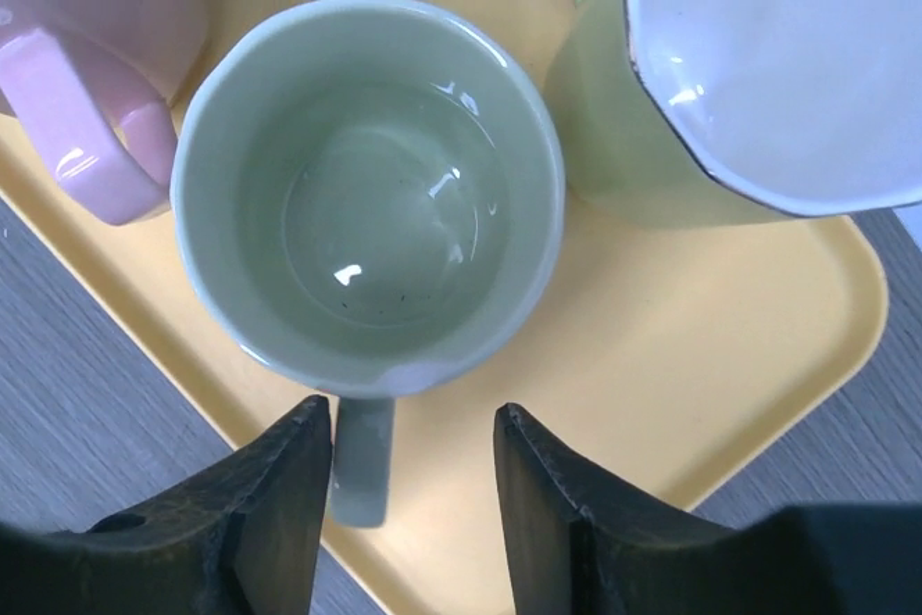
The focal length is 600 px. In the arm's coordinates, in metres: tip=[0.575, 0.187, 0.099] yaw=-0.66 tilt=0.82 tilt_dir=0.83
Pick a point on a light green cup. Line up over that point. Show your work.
Light green cup: at (371, 172)
Going straight down, the gripper lands at: (397, 377)
Error right in the image ~ -0.009 m
Error up in the image ~ 0.064 m
Image right, in the arm's axes = (cos(yaw), sin(yaw)) = (cos(-0.66), sin(-0.66)) = (0.790, -0.613)
Image up, in the arm's axes = (-sin(yaw), cos(yaw)) = (0.613, 0.790)
Move = error right * image right + error up * image up = -0.009 * (0.790, -0.613) + 0.064 * (0.613, 0.790) = (0.032, 0.056) m
New position = tip + move = (0.575, 0.187) + (0.032, 0.056) = (0.607, 0.243) m
Distance to move = sqrt(0.032**2 + 0.056**2) = 0.064 m
Lined up already (within 0.02 m)? 0.064 >= 0.02, so no
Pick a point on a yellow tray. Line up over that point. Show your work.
Yellow tray: at (701, 329)
Going straight down, the gripper lands at: (397, 377)
Error right in the image ~ 0.116 m
Error up in the image ~ 0.018 m
Image right, in the arm's axes = (cos(yaw), sin(yaw)) = (cos(-0.66), sin(-0.66)) = (0.790, -0.613)
Image up, in the arm's axes = (-sin(yaw), cos(yaw)) = (0.613, 0.790)
Move = error right * image right + error up * image up = 0.116 * (0.790, -0.613) + 0.018 * (0.613, 0.790) = (0.103, -0.057) m
New position = tip + move = (0.575, 0.187) + (0.103, -0.057) = (0.678, 0.130) m
Distance to move = sqrt(0.103**2 + (-0.057)**2) = 0.118 m
Lined up already (within 0.02 m)? 0.118 >= 0.02, so no
